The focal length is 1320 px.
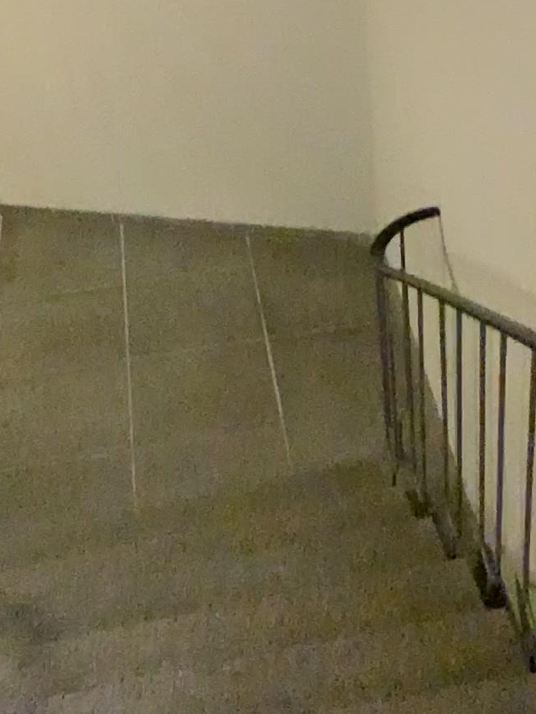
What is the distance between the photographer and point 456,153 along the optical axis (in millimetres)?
3721

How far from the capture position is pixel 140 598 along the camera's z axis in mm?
3766

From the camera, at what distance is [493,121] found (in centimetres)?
324

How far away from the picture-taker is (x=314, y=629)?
133 inches

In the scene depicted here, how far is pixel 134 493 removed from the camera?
15.4 ft

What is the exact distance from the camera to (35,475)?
497 centimetres

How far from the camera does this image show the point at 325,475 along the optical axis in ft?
15.1

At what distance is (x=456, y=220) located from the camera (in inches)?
151
